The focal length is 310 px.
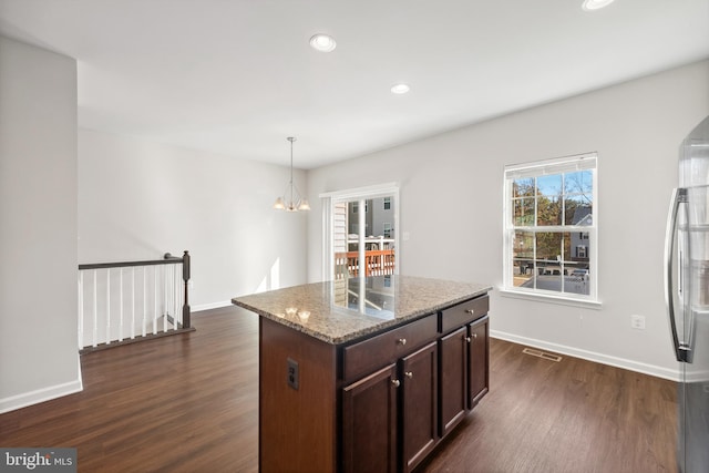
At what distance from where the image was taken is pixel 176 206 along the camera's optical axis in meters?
4.75

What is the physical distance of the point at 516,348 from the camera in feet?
11.0

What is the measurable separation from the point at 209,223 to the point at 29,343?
119 inches

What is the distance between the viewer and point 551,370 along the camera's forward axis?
9.22 feet

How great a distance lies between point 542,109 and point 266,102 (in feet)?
9.56

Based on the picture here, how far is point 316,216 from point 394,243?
82.2 inches

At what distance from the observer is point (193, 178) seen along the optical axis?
193 inches

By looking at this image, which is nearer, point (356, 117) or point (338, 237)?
point (356, 117)

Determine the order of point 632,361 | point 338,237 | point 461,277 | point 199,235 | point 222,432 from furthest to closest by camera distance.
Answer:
point 338,237 → point 199,235 → point 461,277 → point 632,361 → point 222,432

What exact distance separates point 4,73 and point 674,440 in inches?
196

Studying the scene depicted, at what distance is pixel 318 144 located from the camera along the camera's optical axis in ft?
15.3

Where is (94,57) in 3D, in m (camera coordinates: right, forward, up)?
(-2.00, 2.38, 1.38)

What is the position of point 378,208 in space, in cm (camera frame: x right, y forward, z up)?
(43, 559, 50)

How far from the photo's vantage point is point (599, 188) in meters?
2.97

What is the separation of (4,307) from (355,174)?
4423mm

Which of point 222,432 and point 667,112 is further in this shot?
point 667,112

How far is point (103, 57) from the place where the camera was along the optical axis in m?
2.38

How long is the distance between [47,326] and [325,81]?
116 inches

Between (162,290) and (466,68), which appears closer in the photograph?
(466,68)

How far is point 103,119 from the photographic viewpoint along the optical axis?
3.64 meters

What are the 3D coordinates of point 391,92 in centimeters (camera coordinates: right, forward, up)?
(36, 299, 139)

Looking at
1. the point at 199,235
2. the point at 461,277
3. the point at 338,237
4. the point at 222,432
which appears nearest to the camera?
the point at 222,432

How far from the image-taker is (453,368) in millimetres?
1836
